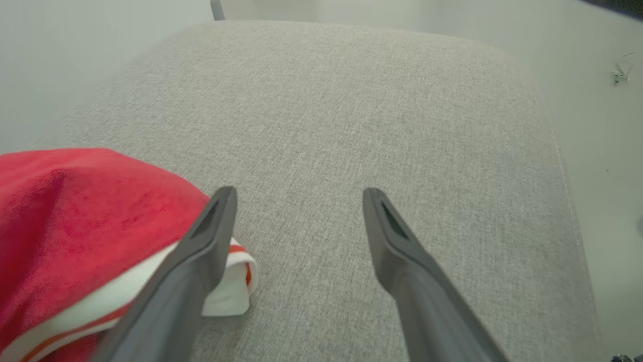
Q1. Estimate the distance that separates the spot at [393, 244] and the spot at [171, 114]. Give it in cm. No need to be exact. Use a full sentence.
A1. Between the spot at [393, 244] and the spot at [171, 114], the distance is 25 cm.

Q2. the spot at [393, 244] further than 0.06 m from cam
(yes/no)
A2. yes

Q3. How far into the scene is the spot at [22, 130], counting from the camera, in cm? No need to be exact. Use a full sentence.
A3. The camera sees the spot at [22, 130] at a depth of 49 cm.

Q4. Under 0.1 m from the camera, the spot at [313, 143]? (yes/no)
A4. no

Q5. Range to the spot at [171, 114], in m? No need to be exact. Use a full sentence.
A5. The depth of the spot at [171, 114] is 0.27 m.

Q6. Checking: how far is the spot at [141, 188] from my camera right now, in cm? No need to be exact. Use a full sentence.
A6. The spot at [141, 188] sits 10 cm from the camera.

